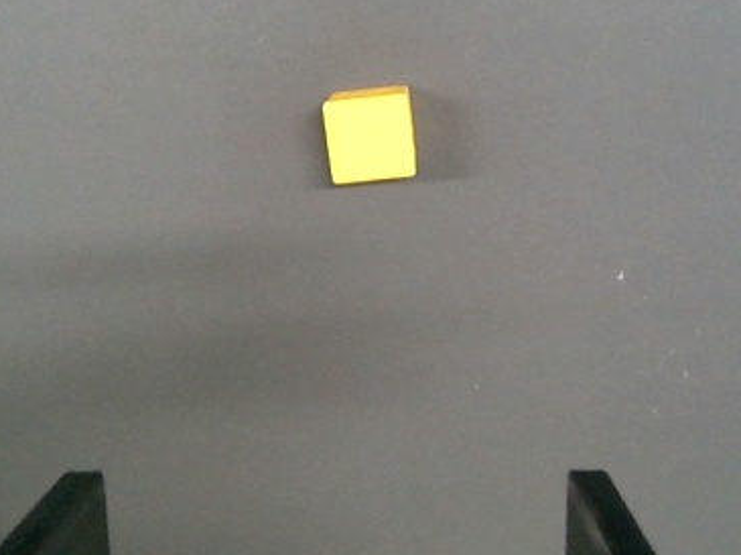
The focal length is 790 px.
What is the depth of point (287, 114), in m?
0.515
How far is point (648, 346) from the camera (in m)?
0.541
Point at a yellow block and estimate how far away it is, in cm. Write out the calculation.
Location: (370, 120)
Endpoints: (365, 91), (374, 180)
Size in the image = √((374 - 365)² + (180 - 91)²) = 89 px
True size ≈ 5.3 cm
Distance from the camera = focal length × true size / size in the image = 790 × 5.3 / 89 = 47.0 cm
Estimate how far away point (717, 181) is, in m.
0.510
